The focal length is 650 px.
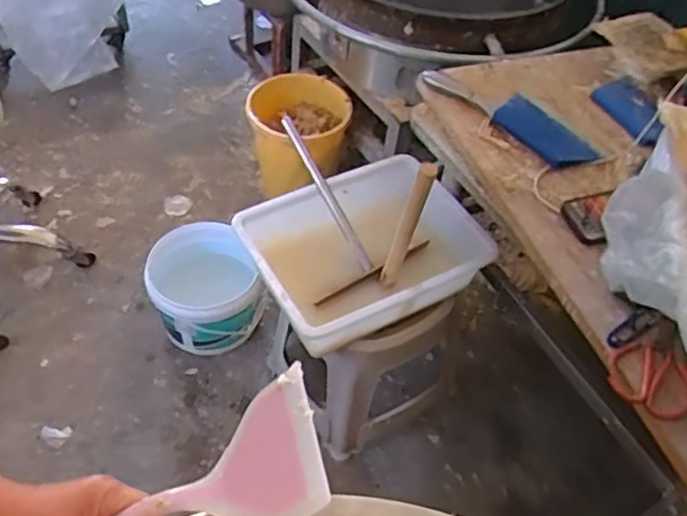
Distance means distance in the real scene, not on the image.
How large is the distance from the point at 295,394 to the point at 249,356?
96.3 centimetres

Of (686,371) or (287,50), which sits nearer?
(686,371)

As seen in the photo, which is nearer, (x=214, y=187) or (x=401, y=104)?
(x=401, y=104)

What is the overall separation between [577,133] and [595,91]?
0.309 ft

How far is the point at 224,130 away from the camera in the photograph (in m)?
1.839

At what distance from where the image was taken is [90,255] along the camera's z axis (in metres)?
1.499

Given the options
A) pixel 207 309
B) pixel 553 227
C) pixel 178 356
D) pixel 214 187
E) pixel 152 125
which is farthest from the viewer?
pixel 152 125

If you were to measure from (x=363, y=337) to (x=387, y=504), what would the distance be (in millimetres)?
575

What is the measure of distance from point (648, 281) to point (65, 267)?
128.8 centimetres

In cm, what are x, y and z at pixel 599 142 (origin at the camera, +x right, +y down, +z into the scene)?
(37.8, -17.0, 96.4)

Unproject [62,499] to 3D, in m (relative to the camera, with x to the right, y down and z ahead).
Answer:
(-0.170, 0.146, 0.395)

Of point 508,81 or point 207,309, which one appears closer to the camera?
point 508,81

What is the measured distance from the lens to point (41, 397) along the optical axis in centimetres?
128.7

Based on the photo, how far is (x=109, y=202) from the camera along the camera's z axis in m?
1.655

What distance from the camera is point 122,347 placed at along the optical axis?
1388 millimetres

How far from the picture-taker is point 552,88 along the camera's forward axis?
3.345 feet

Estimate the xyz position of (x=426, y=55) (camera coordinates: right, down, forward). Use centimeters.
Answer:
(14.7, -36.0, 116.5)

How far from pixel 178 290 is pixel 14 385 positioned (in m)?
0.386

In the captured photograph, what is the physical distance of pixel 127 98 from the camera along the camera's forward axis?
194.4cm

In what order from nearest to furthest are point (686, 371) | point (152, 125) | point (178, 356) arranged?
point (686, 371), point (178, 356), point (152, 125)

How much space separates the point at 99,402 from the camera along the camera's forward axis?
1280 mm

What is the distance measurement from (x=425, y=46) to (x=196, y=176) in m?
0.770

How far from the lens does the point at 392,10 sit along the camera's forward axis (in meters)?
1.181
